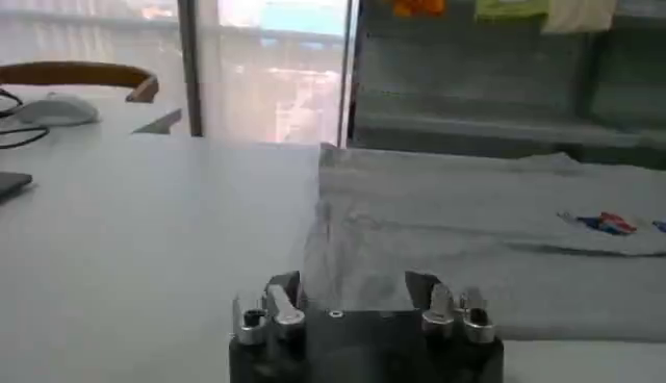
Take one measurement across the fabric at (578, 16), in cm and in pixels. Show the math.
Real size ≈ 18.4 cm
Edges: (547, 16), (612, 16)
Apparent size = 612 - 547 = 65 px
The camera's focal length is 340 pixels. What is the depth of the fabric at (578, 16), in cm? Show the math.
Distance from the camera = focal length * real size / apparent size = 340 * 18.4 / 65 = 96.2 cm
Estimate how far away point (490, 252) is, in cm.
28.2
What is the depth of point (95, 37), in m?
1.519
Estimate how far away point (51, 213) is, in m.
0.287
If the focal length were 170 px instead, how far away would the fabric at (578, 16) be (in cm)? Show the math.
Distance from the camera = focal length * real size / apparent size = 170 * 18.4 / 65 = 48.1 cm
